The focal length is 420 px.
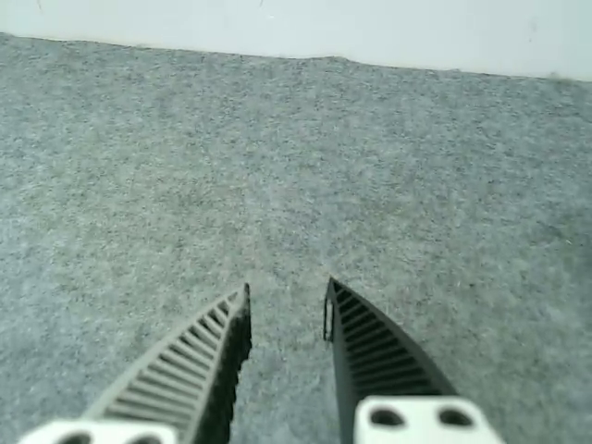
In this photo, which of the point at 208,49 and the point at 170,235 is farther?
the point at 208,49

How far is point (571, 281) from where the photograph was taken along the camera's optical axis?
0.767ft

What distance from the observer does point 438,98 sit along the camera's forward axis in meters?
0.34

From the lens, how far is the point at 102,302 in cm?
23.4

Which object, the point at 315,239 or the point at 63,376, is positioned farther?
the point at 315,239

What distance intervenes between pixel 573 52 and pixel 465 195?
17.4 cm

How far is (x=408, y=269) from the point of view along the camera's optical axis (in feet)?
0.79

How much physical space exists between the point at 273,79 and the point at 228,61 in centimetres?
5.3

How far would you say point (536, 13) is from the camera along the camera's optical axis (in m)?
0.32

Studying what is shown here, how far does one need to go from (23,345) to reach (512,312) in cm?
25.9

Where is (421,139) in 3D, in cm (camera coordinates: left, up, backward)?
(-9.5, 6.2, -31.2)

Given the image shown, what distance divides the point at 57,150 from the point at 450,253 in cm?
28.8

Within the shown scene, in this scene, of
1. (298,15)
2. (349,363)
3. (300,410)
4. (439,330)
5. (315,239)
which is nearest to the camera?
(349,363)

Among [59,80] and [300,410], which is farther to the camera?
[59,80]

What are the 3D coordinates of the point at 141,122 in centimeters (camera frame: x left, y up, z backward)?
(12.1, 8.0, -33.4)

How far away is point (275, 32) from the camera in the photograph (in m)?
0.38

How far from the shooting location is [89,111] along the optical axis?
1.128ft

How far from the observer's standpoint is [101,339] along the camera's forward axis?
0.22m

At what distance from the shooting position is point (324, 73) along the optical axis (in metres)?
0.37

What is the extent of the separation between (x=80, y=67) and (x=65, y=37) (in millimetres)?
72

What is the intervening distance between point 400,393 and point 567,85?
1.196 ft

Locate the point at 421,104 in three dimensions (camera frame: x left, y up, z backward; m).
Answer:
(-0.103, 0.095, -0.338)

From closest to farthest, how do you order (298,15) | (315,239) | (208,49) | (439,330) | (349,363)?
(349,363) → (439,330) → (315,239) → (298,15) → (208,49)
